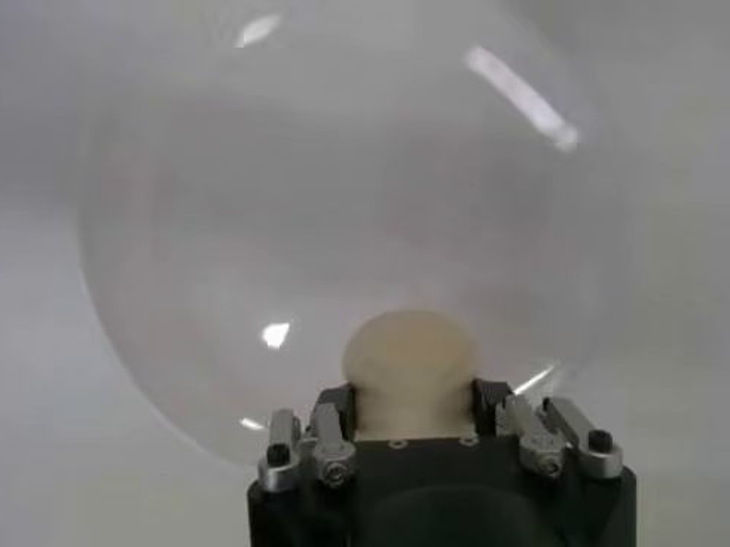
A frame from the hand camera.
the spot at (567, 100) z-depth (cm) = 32.0
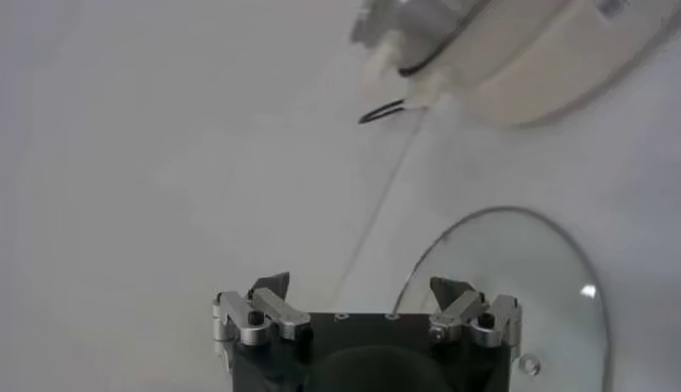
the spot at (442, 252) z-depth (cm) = 43.4
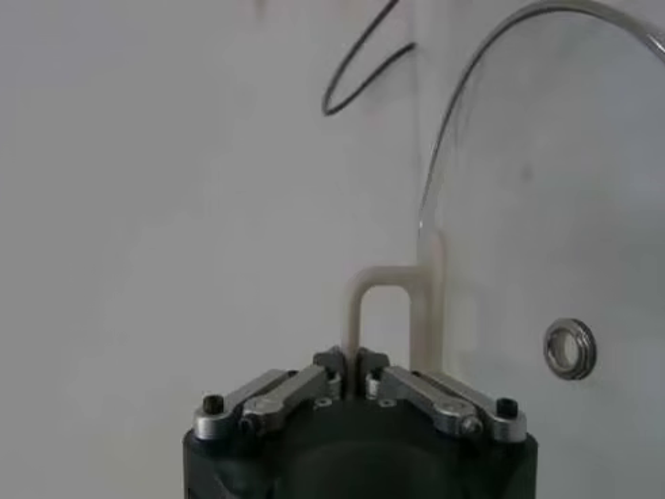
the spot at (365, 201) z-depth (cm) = 52.1
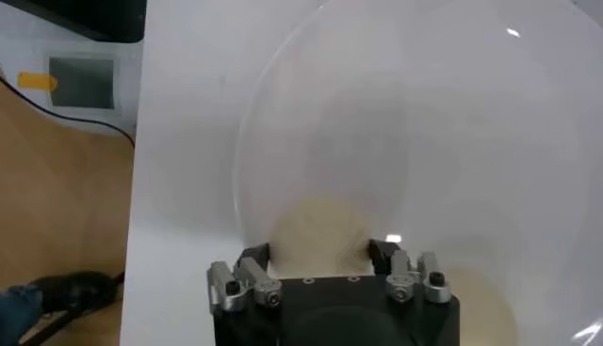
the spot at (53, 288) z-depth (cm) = 91.9
